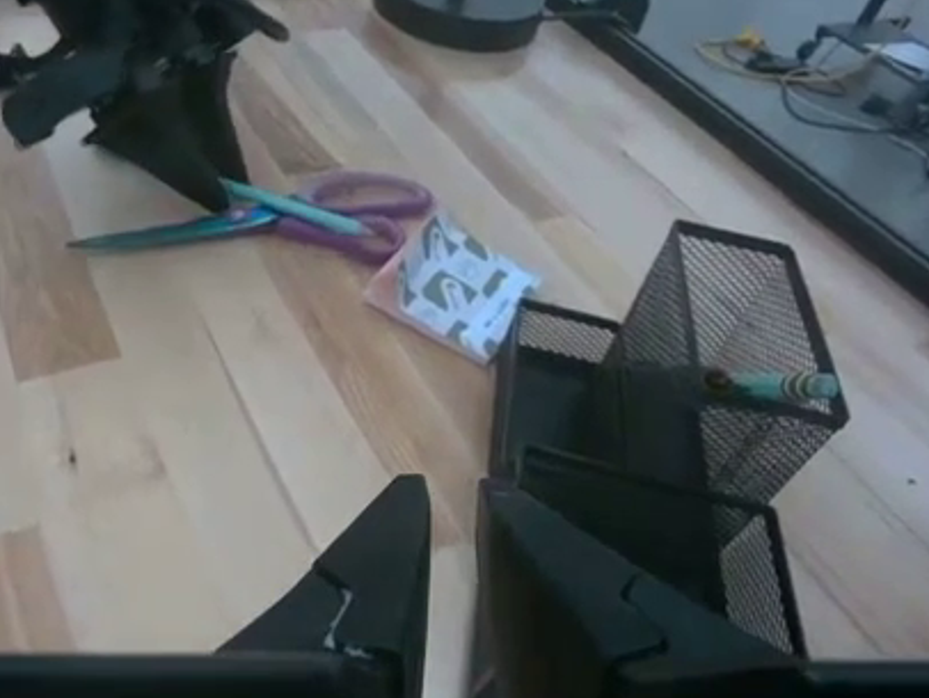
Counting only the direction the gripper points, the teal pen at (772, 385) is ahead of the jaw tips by 12 centimeters.
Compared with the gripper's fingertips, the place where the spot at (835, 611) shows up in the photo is lower.
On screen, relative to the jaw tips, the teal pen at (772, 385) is higher.
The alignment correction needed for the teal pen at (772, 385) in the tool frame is 11 centimeters to the right and 3 centimeters down.
